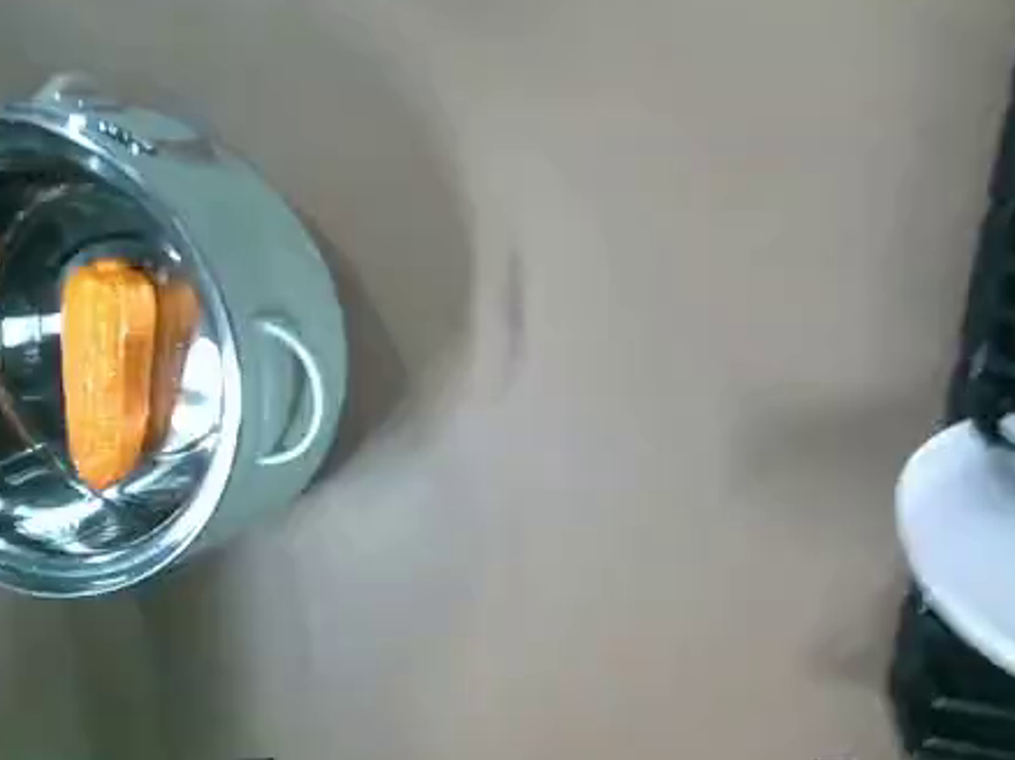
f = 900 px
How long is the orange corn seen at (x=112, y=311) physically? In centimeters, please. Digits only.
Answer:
12.7
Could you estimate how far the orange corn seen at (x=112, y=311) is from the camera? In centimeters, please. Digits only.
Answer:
47.7
